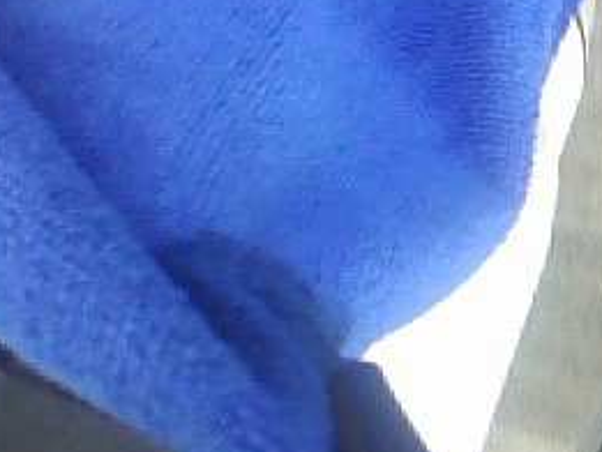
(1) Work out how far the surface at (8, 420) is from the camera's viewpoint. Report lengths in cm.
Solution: 35.7 cm
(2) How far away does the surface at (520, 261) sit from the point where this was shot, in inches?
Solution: 10.1 in
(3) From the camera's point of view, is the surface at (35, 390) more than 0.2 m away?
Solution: yep
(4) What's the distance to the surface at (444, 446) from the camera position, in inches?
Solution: 11.1 in
